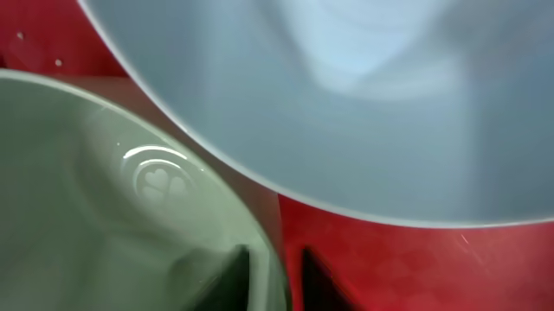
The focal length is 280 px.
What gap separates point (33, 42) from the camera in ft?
0.326

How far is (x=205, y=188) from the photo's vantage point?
0.106 meters

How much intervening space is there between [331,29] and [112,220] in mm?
111

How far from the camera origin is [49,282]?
106 millimetres

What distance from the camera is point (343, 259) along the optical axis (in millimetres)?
119

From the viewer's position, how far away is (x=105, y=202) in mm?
114

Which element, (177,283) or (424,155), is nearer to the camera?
(424,155)

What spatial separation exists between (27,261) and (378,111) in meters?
0.134

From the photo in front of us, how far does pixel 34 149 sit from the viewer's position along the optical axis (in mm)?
96

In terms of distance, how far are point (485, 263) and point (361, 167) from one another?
0.277 feet

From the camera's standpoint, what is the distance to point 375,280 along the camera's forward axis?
0.396ft

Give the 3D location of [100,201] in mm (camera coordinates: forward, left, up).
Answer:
(113, 70, -19)

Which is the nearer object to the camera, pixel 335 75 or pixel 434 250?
pixel 335 75

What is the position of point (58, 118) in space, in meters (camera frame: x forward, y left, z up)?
(0.094, 0.073, 0.012)

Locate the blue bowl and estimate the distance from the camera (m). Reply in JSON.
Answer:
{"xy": [346, 96], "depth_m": 0.083}

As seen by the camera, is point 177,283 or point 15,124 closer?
point 15,124

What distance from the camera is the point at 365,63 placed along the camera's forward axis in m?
0.081

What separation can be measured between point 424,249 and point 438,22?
0.269ft
